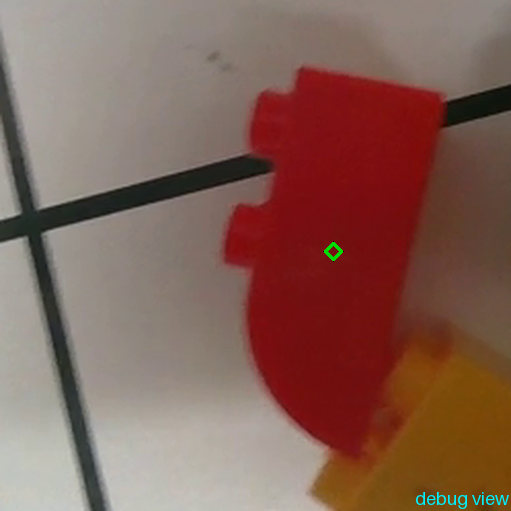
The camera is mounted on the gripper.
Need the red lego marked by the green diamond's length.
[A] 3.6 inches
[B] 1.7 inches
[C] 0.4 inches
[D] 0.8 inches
B
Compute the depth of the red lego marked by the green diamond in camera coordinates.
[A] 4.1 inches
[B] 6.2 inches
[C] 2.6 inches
A
